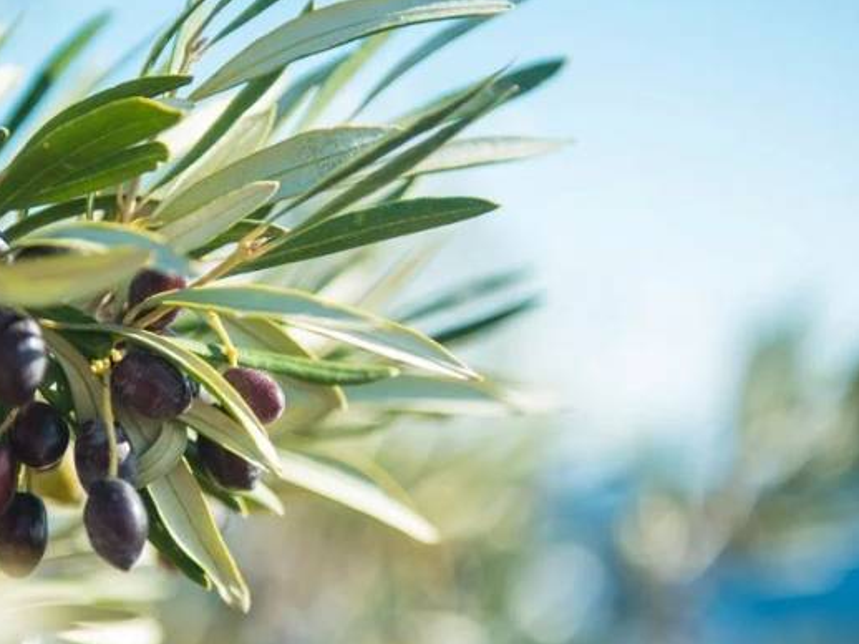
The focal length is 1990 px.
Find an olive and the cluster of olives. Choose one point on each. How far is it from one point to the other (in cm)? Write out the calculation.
Olive: at (116, 522), depth ≈ 40.3 cm
Cluster of olives: at (47, 434), depth ≈ 41.7 cm
Gap across the image ≈ 2.3 cm
Depth gap = 41.7 - 40.3 = 1.4 cm
Total distance = √(gap across the image² + depth gap²) = √(2.3² + 1.4²) = 2.7 cm
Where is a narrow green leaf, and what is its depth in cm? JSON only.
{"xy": [344, 29], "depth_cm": 43.4}
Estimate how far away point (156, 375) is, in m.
0.41
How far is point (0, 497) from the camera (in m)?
0.42
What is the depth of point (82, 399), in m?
0.42
